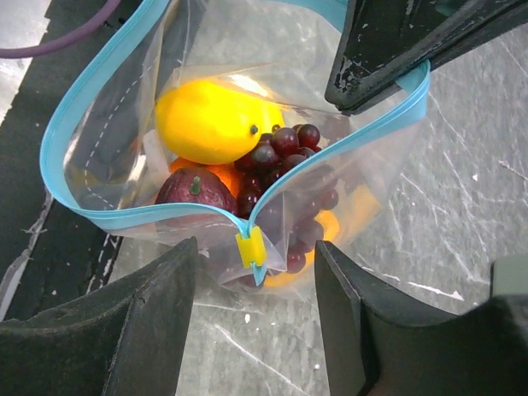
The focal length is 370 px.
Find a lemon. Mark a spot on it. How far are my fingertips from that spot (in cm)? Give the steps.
Where the fingertips would meet: at (256, 250), depth ≈ 14.9 cm
Lemon: at (212, 119), depth ≈ 24.9 cm
Ahead = object depth - fingertip depth = 24.9 - 14.9 = 10.0 cm
Right of the fingertips ≈ -3.3 cm
Down from the fingertips ≈ -7.5 cm
Distance = sqrt(ahead^2 + right^2 + down^2) = sqrt(10.0^2 + (-3.3)^2 + (-7.5)^2) = 12.9 cm
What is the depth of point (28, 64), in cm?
31.6
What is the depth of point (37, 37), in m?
0.320
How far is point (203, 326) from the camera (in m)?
0.345
